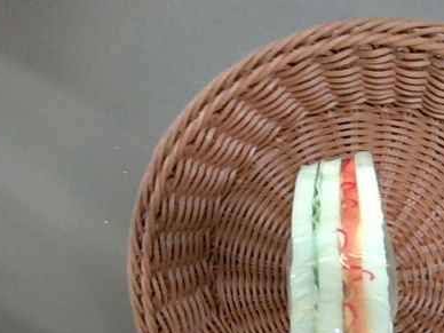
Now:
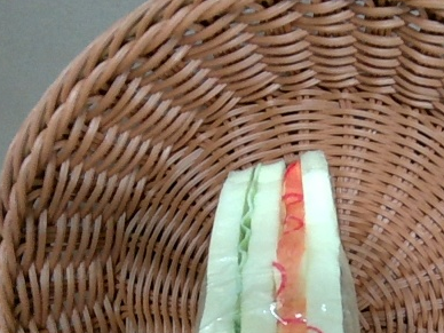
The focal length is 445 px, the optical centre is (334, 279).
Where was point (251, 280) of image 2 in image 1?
[323, 240]
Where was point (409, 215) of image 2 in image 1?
[430, 199]
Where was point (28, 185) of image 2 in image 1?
[167, 175]
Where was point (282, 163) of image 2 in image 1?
[339, 160]
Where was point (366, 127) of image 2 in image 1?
[400, 133]
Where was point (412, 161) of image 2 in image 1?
[434, 159]
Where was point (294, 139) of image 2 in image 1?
[347, 141]
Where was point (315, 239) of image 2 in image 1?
[366, 214]
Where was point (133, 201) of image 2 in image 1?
[227, 187]
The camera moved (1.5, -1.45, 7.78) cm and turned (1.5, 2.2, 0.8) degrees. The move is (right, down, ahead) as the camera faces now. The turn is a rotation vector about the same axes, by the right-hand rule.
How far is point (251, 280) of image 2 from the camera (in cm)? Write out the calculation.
Same point in image 1: (323, 240)
Lens distortion: small
Without the rotation = (323, 240) rotated by (-1.5, -2.2, -0.8) degrees = (305, 252)
Disparity in x = 305 - 251 = 54 px
Pixels from centre = 305 - 334 = -29 px
Depth = (focal length * move right - pixels from centre * move ahead) / disparity = (445 * 1.5 - (-29) * 7.78) / 54 = (667.5 - (-225.62)) / 54 = 893.12 / 54 = 16.5 cm
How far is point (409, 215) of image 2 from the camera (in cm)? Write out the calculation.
Same point in image 1: (430, 199)
Lens distortion: small
Without the rotation = (430, 199) rotated by (-1.5, -2.2, -0.8) degrees = (411, 210)
Disparity in y = 210 - 215 = -5 px, too small to triangulate
Estimated depth: about 21.7 cm
